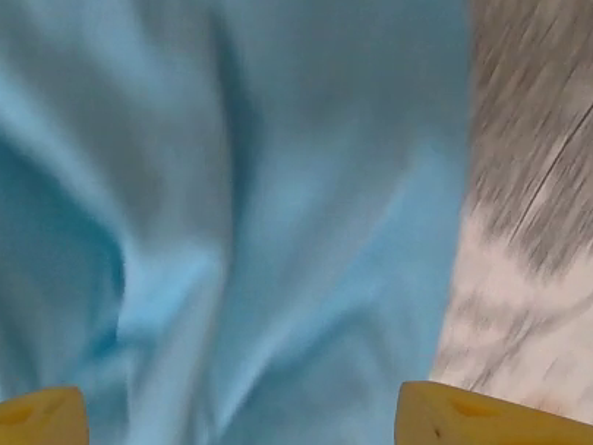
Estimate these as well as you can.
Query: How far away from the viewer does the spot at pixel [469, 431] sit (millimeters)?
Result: 76mm, roughly.
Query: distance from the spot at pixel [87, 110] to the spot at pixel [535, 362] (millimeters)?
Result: Straight line: 158mm.
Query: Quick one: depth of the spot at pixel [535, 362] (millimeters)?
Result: Looks like 185mm.
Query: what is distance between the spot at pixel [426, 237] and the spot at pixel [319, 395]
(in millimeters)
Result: About 61mm.
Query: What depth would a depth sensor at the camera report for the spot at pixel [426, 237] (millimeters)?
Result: Looks like 185mm.
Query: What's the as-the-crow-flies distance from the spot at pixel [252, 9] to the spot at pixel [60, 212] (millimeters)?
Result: I get 91mm.
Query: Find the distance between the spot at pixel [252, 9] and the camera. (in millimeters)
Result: The spot at pixel [252, 9] sits about 184mm away.
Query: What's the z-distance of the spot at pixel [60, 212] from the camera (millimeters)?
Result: It's about 179mm away.
